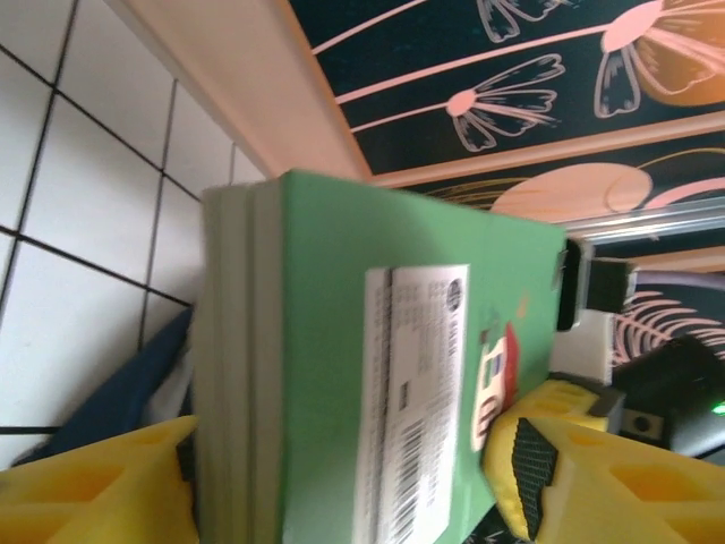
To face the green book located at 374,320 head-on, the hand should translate 0.1 centimetres to the right and 3.4 centimetres up.
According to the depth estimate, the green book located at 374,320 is 7.2 centimetres from the camera.
